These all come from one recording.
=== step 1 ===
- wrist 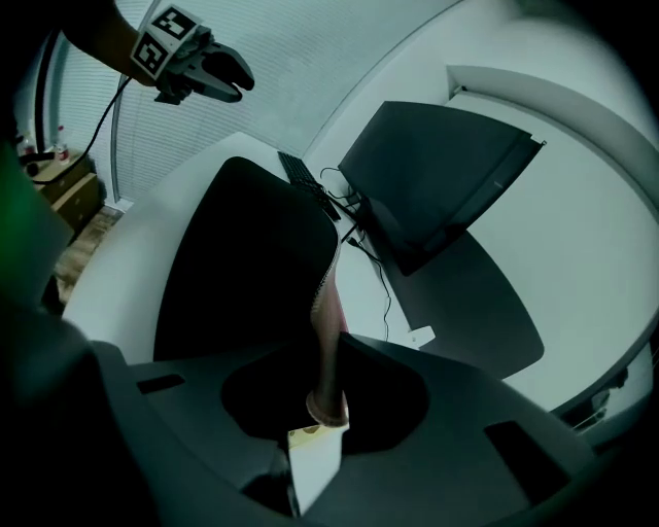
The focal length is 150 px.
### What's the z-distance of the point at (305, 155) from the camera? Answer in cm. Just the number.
74.5

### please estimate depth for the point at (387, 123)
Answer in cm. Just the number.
43.0

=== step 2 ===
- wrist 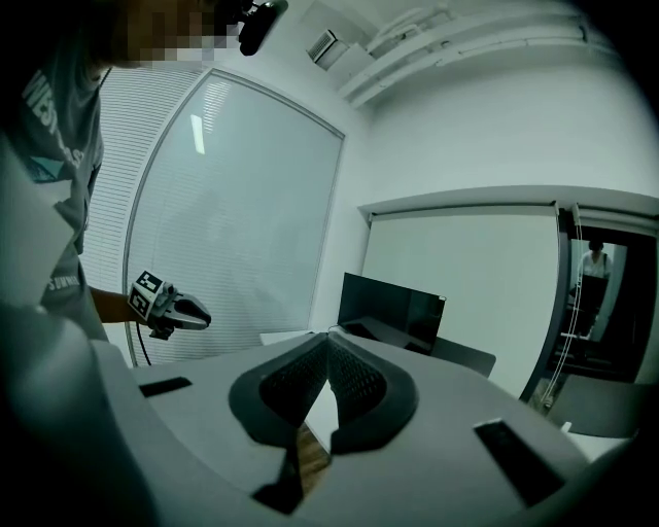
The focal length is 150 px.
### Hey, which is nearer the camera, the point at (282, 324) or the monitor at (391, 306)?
monitor at (391, 306)

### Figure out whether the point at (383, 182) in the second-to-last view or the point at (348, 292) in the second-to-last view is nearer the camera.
point at (348, 292) in the second-to-last view

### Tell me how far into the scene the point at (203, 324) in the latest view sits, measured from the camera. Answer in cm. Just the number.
27.5

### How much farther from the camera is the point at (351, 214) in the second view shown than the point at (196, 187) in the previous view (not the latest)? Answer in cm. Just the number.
102.0

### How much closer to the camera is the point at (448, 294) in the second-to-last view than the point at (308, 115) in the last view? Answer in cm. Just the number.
62.0

